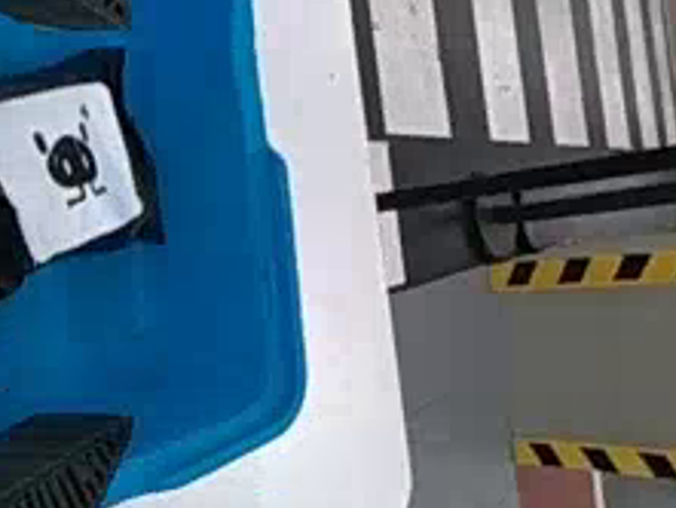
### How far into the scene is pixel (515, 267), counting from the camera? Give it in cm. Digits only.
235.6

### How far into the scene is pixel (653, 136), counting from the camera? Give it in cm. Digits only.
491.3

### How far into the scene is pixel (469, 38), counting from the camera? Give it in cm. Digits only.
240.3

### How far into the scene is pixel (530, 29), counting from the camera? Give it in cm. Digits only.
295.9

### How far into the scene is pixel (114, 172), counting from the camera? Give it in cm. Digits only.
26.0

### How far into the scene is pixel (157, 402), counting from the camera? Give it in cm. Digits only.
29.0

